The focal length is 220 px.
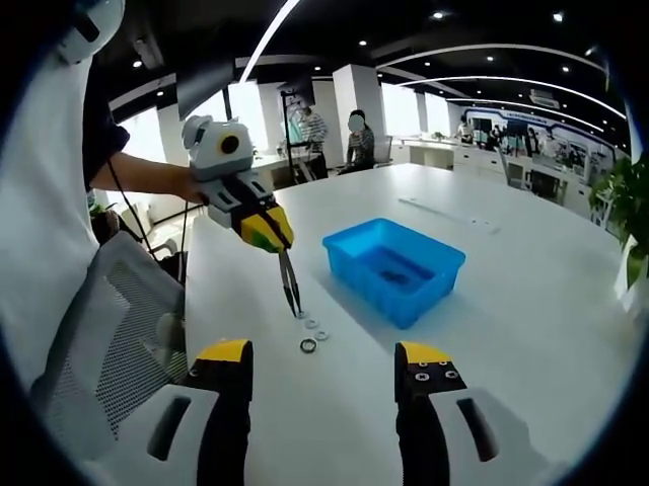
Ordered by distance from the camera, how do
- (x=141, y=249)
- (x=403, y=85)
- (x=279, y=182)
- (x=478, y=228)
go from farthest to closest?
(x=403, y=85), (x=279, y=182), (x=478, y=228), (x=141, y=249)

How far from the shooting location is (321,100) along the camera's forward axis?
3.848m

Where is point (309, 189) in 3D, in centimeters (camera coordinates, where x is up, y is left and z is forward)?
(22.1, 6.2, 79.8)

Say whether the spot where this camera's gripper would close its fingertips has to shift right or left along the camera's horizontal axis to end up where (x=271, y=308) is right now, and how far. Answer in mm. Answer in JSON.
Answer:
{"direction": "left", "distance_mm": 76}

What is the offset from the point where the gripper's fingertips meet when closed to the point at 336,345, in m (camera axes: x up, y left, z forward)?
(-0.041, -0.007, 0.083)

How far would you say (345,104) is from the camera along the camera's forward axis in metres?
3.720

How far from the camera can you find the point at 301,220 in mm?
528

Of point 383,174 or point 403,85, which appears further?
point 403,85

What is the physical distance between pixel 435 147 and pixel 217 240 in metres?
3.193

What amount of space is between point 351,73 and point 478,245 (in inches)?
175.92

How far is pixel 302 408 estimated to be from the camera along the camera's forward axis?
14.8 cm

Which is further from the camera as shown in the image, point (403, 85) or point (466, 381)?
point (403, 85)

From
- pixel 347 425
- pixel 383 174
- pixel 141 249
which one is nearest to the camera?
pixel 347 425

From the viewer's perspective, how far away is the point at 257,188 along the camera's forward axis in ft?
0.775

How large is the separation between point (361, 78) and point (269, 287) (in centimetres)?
465.5

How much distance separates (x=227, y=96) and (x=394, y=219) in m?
0.989

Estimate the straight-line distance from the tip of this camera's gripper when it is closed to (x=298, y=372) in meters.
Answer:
0.089

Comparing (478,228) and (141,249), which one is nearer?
(141,249)

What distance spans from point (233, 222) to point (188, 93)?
115.3 centimetres

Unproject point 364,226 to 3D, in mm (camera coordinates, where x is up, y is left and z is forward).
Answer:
(34, -62, 338)

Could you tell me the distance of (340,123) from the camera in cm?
410.3

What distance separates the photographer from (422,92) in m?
4.291

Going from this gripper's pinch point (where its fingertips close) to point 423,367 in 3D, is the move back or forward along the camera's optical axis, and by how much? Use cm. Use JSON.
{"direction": "back", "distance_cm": 4.9}

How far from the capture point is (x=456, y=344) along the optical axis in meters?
0.178

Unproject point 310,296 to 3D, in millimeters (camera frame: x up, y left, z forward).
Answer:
(-65, 21, 283)

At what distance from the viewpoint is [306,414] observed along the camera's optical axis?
142mm

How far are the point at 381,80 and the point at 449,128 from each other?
2.616m
